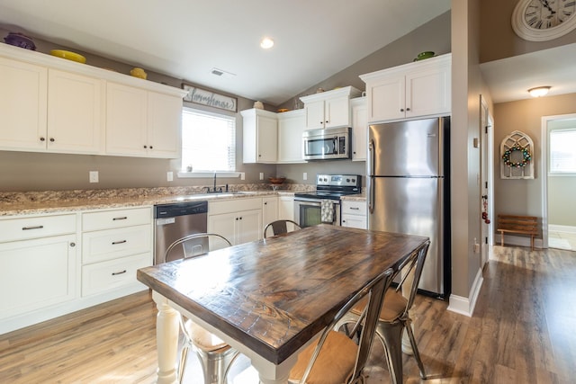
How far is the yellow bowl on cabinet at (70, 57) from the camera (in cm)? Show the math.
Edge pixels: (50, 51), (86, 60)
Physical size ≈ 33.3 cm
Size in the image = √((86 - 50)² + (60 - 51)²) = 37 px
Focal length ≈ 280 px
Distance = focal length · physical size / size in the image = 280 · 33.3 / 37 = 252.0 cm
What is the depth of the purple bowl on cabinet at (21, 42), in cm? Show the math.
Edge pixels: (3, 38), (36, 47)
Physical size ≈ 27.0 cm
Size in the image = √((36 - 3)² + (47 - 38)²) = 34 px
Distance = focal length · physical size / size in the image = 280 · 27.0 / 34 = 222.4 cm
